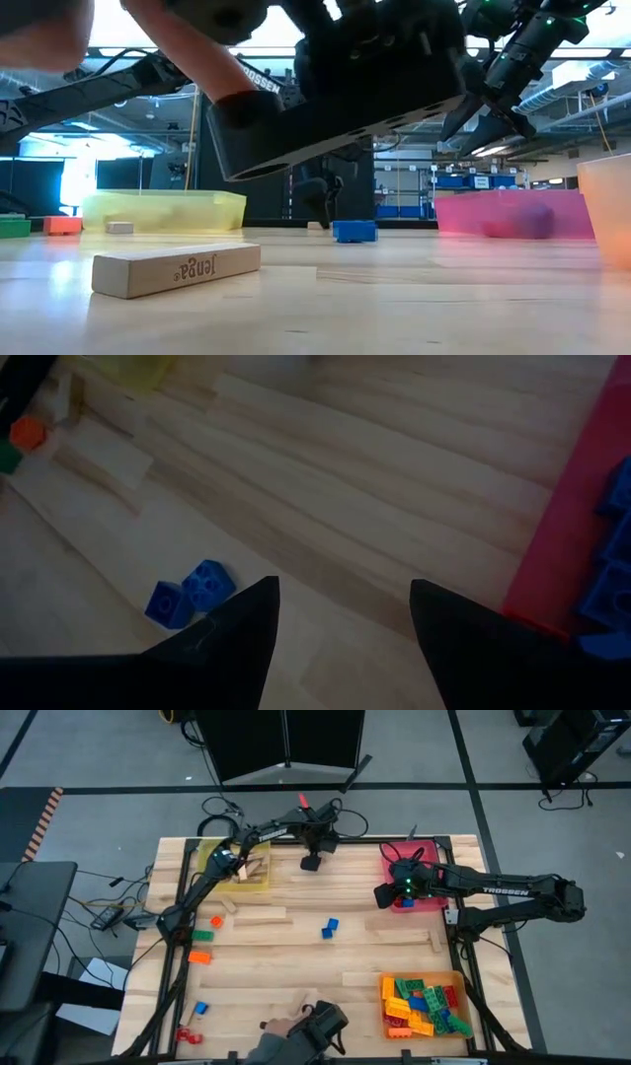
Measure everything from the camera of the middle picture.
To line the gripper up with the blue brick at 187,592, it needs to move 121 mm left.
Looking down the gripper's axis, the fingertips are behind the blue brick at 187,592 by 140 mm.
